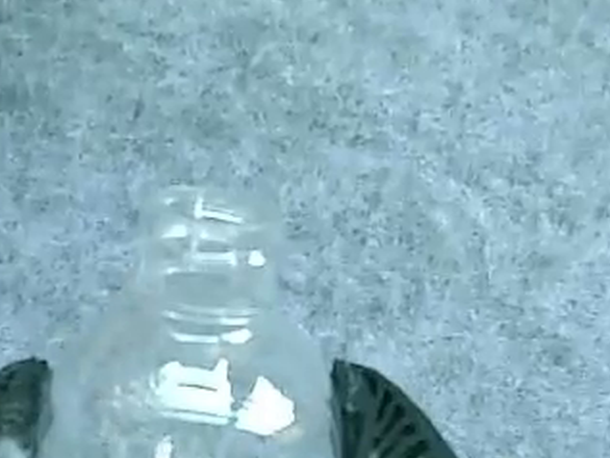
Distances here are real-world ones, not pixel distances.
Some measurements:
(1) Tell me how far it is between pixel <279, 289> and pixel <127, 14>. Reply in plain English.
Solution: The segment joining pixel <279, 289> and pixel <127, 14> has a length of 0.075 m.
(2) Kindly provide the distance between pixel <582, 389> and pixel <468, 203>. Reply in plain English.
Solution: distance from pixel <582, 389> to pixel <468, 203> is roughly 0.056 m
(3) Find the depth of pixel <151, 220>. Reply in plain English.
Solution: From where the picture was taken, pixel <151, 220> is about 0.199 m away.
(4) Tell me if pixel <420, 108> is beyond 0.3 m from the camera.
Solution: No.
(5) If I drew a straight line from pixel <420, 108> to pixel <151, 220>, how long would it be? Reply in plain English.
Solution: The segment joining pixel <420, 108> and pixel <151, 220> has a length of 0.075 m.
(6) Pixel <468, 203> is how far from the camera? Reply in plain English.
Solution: The camera is separated from pixel <468, 203> by 0.226 m.
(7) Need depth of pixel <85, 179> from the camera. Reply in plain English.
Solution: In this image, the depth of pixel <85, 179> is roughly 0.195 m.
